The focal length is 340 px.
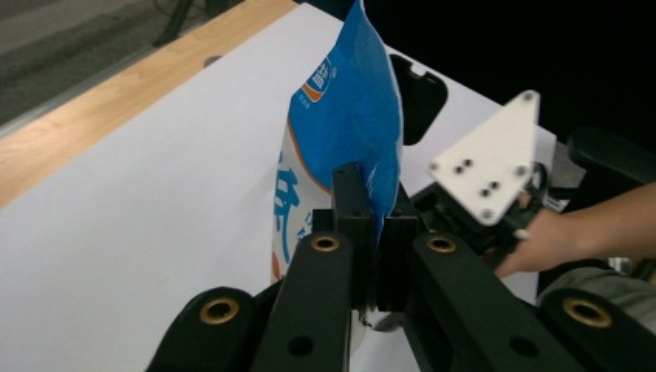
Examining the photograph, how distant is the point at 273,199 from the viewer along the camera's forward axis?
1.228ft

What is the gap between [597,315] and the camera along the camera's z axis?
0.06 metres

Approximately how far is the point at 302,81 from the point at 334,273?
0.47m

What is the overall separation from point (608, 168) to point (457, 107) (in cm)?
22.2

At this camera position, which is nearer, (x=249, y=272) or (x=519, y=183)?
(x=519, y=183)

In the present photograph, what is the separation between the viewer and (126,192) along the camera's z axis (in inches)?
13.35

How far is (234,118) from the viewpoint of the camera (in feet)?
1.41

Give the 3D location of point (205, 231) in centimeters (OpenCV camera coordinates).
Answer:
(-12.1, 4.6, 33.5)

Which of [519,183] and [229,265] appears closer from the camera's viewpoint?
[519,183]

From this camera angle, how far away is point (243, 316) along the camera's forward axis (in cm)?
5.7

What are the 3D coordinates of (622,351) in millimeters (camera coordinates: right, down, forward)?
(44, 25, 49)

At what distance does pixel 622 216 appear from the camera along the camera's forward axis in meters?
0.32

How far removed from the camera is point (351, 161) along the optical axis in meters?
0.12

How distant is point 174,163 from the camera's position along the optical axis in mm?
371

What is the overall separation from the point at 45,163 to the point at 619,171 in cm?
69.6

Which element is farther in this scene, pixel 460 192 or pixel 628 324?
pixel 460 192

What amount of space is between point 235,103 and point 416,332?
0.42 m

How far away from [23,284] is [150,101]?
0.824ft

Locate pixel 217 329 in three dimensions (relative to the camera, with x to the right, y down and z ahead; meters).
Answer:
(-0.018, 0.023, 0.054)

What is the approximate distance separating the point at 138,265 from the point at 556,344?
1.081ft

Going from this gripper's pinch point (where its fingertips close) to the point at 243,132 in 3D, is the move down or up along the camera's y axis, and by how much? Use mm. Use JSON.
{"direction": "up", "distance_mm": 73}

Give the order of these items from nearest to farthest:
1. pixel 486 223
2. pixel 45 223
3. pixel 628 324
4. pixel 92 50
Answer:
pixel 628 324
pixel 486 223
pixel 45 223
pixel 92 50

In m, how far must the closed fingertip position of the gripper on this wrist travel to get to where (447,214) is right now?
0.15

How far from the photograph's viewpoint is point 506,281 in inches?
15.18

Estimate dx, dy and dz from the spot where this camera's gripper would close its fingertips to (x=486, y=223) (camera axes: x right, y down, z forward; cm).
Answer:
(8.6, 1.7, 8.8)

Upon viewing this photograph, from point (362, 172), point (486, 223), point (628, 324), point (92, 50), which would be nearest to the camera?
point (628, 324)

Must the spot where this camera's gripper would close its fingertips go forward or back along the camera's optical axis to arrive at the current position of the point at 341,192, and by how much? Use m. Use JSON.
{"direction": "back", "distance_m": 0.019}
